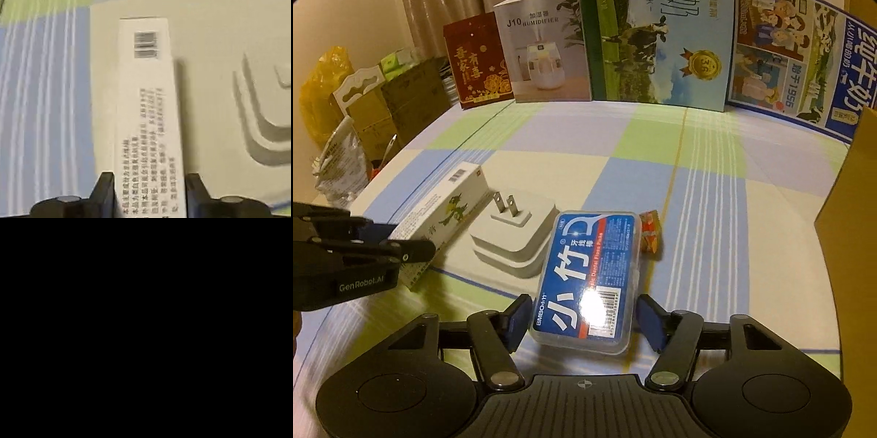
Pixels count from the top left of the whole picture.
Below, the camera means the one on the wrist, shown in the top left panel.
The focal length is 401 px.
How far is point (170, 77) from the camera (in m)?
0.16
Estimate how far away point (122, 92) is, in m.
0.16
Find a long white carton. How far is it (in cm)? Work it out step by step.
Position in the image: (149, 121)
Edges: (114, 145), (182, 142)
Size in pixels = √((182 − 114)² + (145 − 142)²) = 68 px
Real size ≈ 2.4 cm
Depth = focal length × real size ÷ size in pixels = 401 × 2.4 ÷ 68 = 14.2 cm
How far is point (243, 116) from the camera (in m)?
0.19
